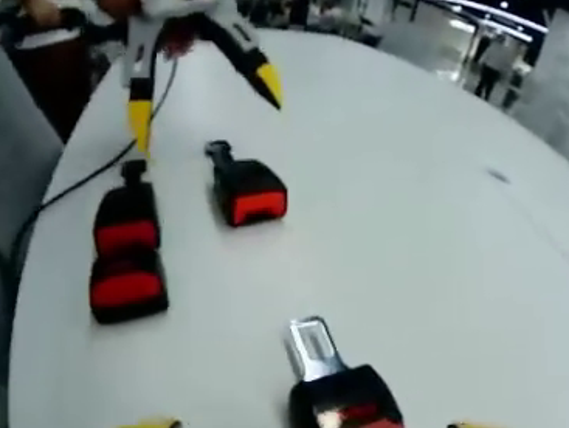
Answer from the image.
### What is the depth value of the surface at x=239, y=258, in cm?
24.2

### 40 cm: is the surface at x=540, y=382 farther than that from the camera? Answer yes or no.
no

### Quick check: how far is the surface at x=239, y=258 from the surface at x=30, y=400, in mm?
182

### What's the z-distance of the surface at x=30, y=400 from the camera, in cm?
13.1

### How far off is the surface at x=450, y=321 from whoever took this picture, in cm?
21.3

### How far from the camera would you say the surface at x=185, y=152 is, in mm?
366

